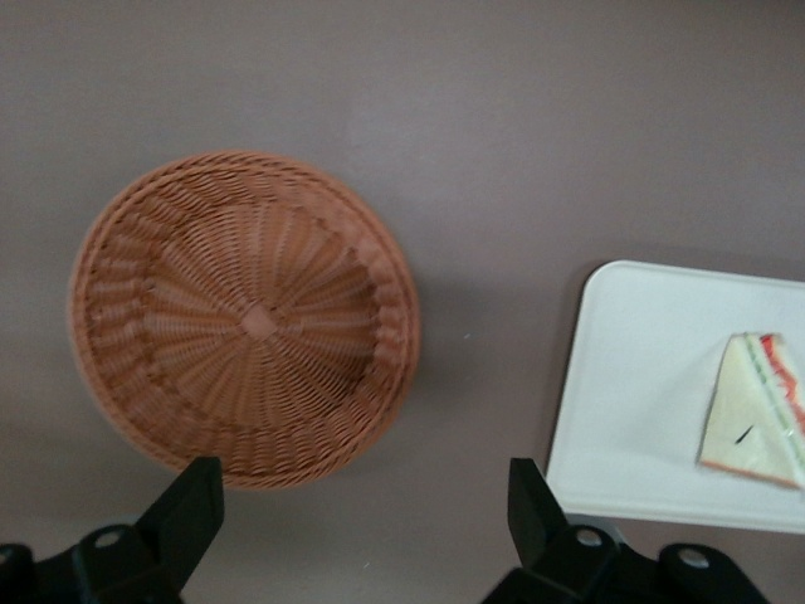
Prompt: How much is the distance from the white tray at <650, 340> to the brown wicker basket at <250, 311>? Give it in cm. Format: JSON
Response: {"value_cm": 38.6}

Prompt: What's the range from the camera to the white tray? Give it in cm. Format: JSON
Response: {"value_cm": 47.7}

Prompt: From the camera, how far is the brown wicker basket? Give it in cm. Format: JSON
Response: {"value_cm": 45.1}

